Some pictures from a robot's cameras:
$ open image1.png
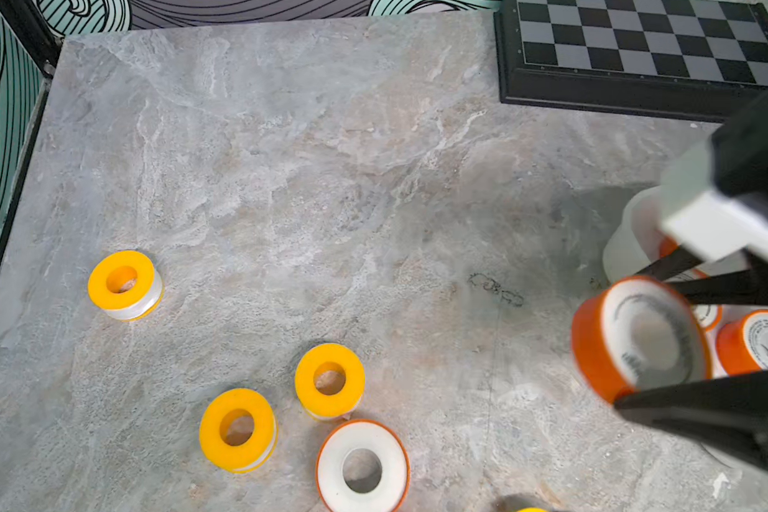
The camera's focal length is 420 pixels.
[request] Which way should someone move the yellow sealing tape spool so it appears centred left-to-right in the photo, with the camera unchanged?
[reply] right
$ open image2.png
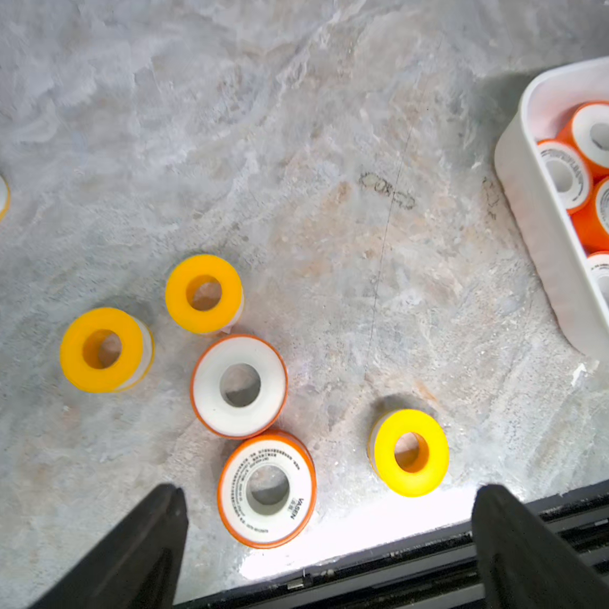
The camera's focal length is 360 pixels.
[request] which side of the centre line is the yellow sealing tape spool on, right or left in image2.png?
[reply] right
